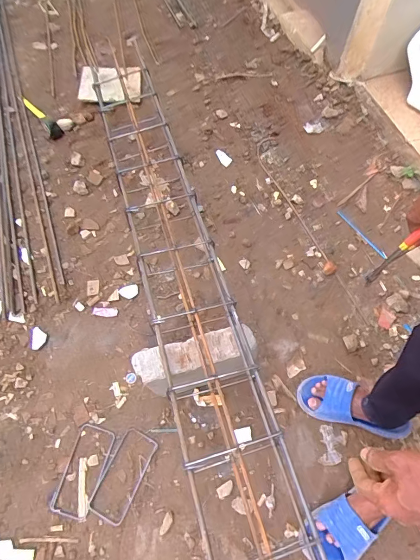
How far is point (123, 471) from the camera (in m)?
0.903
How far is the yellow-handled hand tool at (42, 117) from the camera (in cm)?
142.2
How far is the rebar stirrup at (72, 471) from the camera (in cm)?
90.2
